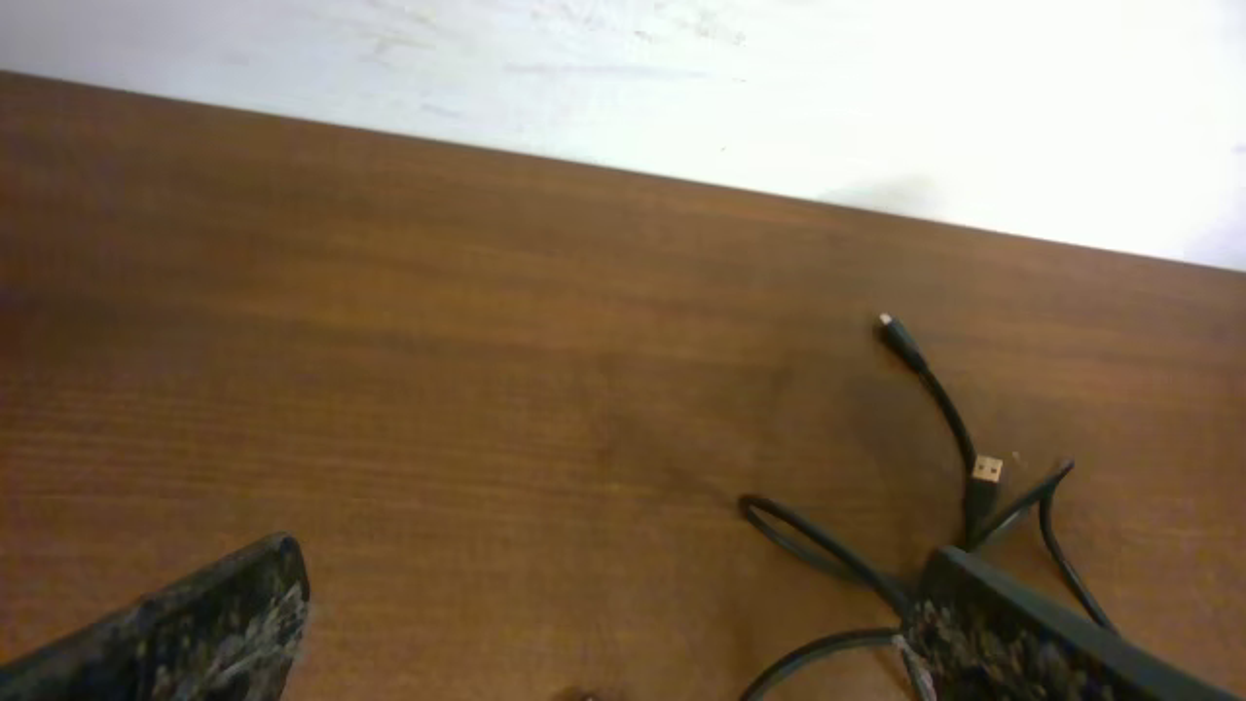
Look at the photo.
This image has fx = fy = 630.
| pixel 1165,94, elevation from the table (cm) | 14.2 |
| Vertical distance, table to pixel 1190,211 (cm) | 5.5 |
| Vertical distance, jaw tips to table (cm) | 23.7 |
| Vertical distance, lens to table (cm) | 33.4 |
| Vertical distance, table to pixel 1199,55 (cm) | 16.9 |
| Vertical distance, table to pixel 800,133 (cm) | 5.9 |
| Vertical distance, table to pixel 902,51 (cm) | 13.3 |
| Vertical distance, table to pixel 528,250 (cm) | 0.0 |
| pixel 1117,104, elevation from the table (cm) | 12.9 |
